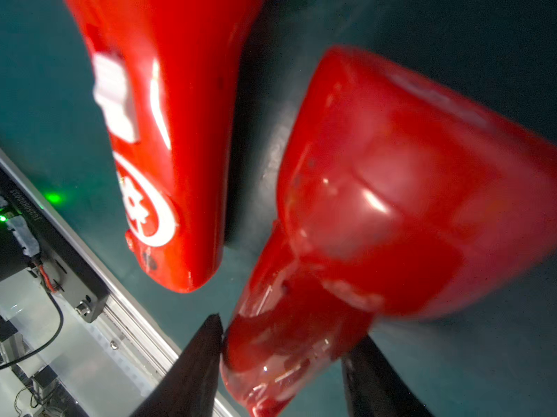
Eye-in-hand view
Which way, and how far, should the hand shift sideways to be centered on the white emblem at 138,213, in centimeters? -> left: 4.8
